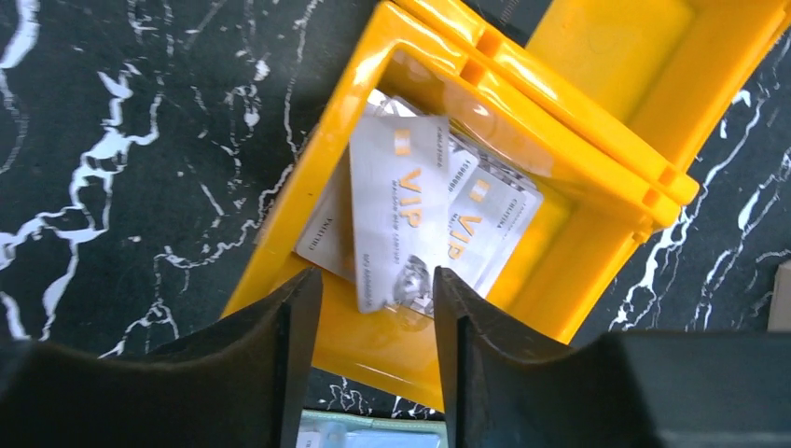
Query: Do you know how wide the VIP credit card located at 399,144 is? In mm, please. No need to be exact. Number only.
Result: 47
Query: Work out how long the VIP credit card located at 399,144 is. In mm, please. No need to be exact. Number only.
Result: 89
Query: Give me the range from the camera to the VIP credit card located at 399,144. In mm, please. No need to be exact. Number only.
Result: 188
